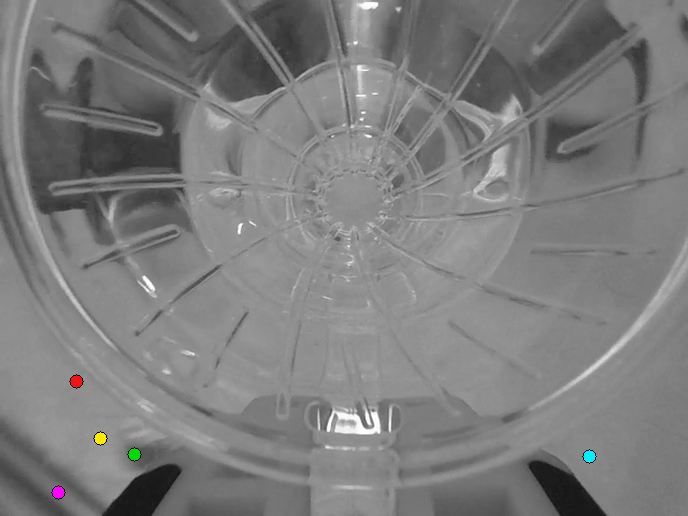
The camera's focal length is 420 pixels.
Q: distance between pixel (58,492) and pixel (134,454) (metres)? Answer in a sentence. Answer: They're about 0.056 m apart.
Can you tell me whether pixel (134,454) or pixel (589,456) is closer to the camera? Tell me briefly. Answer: Pixel (589,456), by the look of it.
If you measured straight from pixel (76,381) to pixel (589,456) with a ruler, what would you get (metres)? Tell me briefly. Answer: Looks like 0.313 m.
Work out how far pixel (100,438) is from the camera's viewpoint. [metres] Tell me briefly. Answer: About 0.267 m.
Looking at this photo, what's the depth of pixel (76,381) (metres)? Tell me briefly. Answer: Approximately 0.282 m.
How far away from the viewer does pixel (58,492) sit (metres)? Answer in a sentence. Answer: Pixel (58,492) sits about 0.264 m away.
